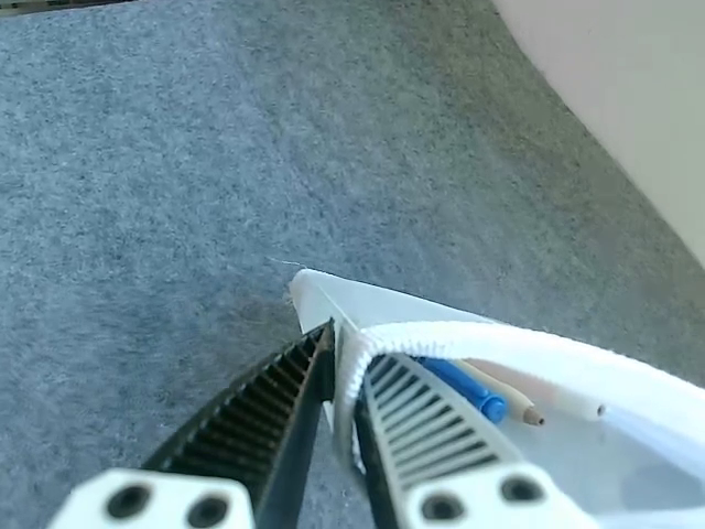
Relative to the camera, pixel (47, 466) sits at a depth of 24.7 centimeters.
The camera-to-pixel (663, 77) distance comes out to 41.8 centimeters.
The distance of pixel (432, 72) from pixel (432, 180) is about 14.9 centimeters.
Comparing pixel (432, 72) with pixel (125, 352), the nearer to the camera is pixel (125, 352).
